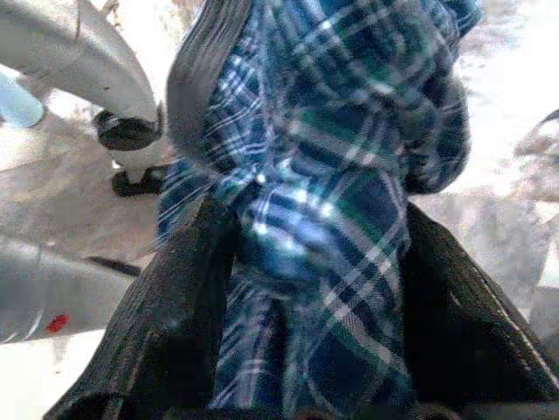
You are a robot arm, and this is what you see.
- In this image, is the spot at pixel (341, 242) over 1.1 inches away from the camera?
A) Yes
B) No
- A
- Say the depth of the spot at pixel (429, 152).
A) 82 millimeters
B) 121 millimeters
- A
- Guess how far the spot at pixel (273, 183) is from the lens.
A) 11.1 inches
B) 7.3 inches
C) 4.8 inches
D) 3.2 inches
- D
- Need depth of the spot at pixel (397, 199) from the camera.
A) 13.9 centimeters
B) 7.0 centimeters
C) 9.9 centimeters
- B
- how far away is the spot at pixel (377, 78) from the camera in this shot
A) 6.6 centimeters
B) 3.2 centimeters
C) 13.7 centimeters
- A
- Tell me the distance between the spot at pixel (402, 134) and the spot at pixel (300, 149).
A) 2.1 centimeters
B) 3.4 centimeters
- A
